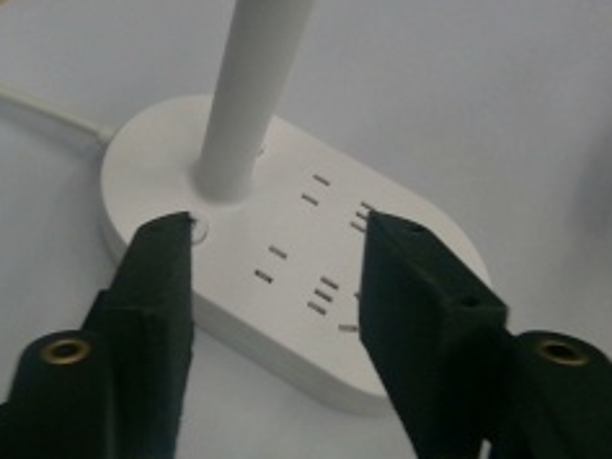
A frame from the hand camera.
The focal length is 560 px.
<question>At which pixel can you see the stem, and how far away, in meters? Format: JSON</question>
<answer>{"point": [249, 68], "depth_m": 0.17}</answer>
